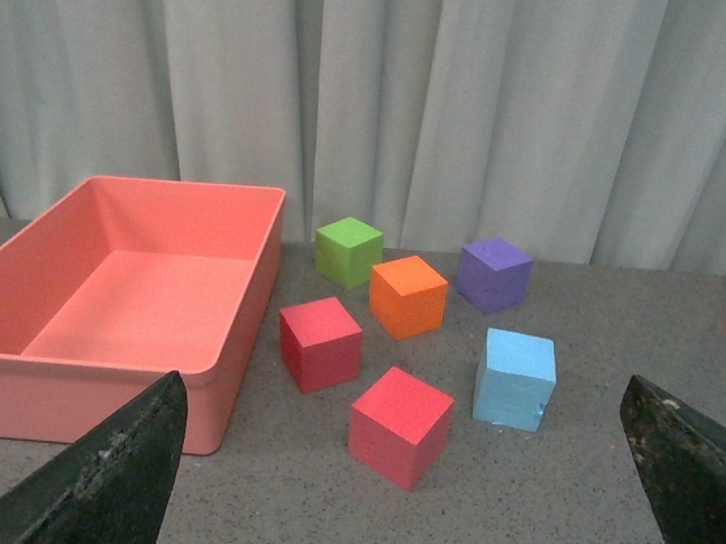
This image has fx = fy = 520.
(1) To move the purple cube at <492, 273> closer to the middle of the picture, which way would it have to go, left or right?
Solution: left
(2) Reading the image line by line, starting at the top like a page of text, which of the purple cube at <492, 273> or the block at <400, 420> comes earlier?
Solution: the purple cube
